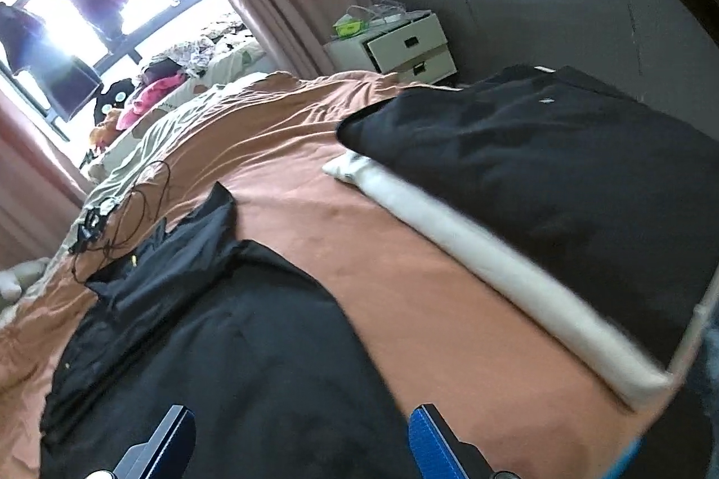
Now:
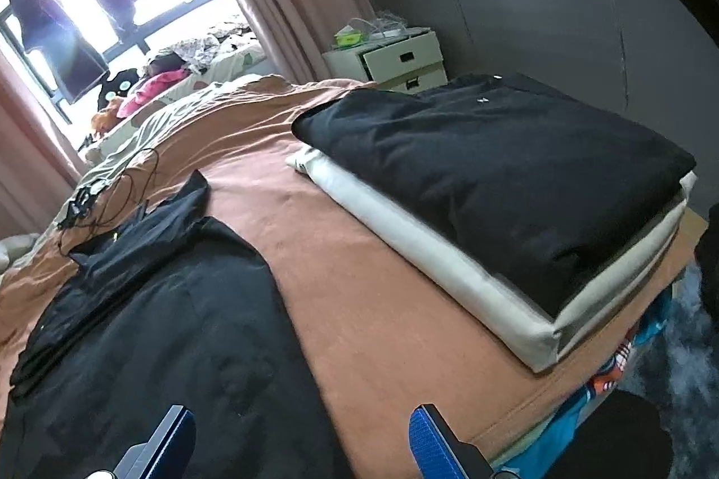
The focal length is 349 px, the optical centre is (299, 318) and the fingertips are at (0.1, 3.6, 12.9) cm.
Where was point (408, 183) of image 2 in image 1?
[510, 212]
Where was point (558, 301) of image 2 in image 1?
[672, 348]
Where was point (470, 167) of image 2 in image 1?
[581, 195]
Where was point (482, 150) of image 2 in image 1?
[584, 172]
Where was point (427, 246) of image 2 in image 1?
[531, 283]
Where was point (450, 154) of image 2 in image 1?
[555, 179]
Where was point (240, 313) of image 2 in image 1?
[312, 359]
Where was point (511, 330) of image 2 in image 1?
[628, 381]
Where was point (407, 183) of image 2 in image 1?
[509, 212]
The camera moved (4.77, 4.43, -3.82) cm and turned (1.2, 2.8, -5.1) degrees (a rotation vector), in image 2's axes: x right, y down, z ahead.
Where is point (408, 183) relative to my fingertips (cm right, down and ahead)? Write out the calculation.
Same point in image 1: (510, 212)
Lens distortion: too large to triangulate
Depth by eye ≈ 21.1 cm
Right of the camera ≈ 7.2 cm
Down from the camera ≈ -8.9 cm
Offset = (right, down, depth) - fingertips = (7.2, -8.9, 21.1) - (0.1, 3.6, 12.9) = (7.1, -12.5, 8.2) cm
Would closing now pinch that exact spot? no
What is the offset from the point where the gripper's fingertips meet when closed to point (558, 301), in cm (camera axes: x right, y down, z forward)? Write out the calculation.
Same point in image 1: (672, 348)
Lens distortion: too large to triangulate
Depth by eye ≈ 13.6 cm
Right of the camera ≈ 12.7 cm
Down from the camera ≈ -0.8 cm
Offset = (right, down, depth) - fingertips = (12.7, -0.8, 13.6) - (0.1, 3.6, 12.9) = (12.6, -4.4, 0.7) cm
Would closing now pinch that exact spot? no
